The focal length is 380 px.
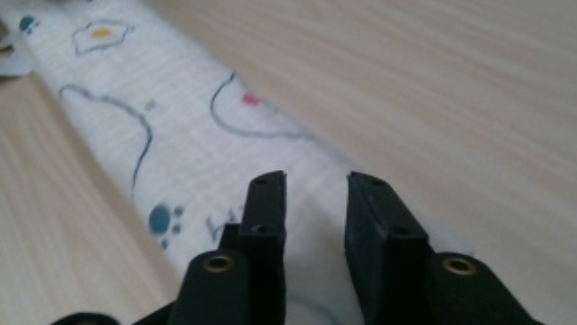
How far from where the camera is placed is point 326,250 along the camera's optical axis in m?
0.104

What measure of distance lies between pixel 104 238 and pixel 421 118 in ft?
0.466

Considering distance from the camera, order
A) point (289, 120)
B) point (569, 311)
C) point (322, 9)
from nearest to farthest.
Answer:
point (569, 311)
point (289, 120)
point (322, 9)

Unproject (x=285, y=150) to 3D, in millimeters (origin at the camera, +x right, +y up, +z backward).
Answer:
(-1, 5, -143)

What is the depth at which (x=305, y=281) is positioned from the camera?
0.312 ft

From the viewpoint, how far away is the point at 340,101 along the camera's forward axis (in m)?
0.180

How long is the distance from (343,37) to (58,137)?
0.156m

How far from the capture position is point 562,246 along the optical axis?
5.04 inches

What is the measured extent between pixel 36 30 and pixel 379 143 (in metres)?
0.190

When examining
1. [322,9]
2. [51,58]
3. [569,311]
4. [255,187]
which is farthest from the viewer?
[322,9]

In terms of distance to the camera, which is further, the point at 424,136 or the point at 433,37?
the point at 433,37

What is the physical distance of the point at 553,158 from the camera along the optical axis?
0.486 feet

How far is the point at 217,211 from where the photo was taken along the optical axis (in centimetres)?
12.0

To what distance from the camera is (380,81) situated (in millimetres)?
183

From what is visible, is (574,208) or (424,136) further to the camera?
(424,136)

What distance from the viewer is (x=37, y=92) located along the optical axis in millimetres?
213

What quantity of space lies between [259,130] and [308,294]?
77mm

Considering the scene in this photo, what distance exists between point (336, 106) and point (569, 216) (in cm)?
9.8

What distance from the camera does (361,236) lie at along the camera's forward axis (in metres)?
0.087

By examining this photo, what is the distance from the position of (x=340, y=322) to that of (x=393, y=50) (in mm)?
147

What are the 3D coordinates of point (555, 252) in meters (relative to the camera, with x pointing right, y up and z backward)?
(0.088, -0.030, -0.127)

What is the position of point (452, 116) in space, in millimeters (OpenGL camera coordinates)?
(70, 19, -166)

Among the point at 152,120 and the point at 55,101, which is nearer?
the point at 152,120
